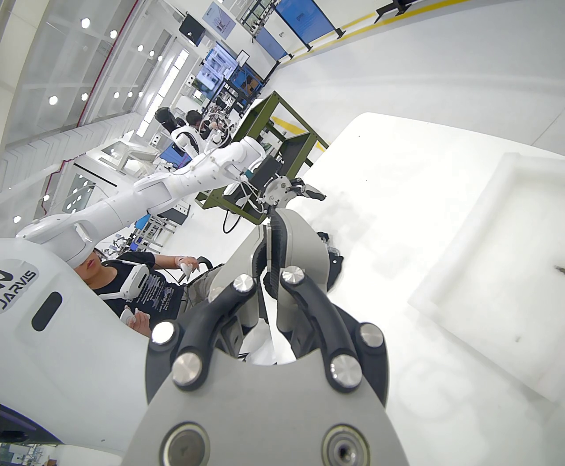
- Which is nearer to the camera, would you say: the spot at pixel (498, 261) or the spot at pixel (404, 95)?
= spot at pixel (498, 261)
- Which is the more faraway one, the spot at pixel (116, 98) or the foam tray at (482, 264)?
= spot at pixel (116, 98)
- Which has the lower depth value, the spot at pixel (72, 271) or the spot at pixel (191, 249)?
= spot at pixel (72, 271)
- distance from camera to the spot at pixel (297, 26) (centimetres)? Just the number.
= 337
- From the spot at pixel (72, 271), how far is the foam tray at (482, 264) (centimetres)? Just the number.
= 66
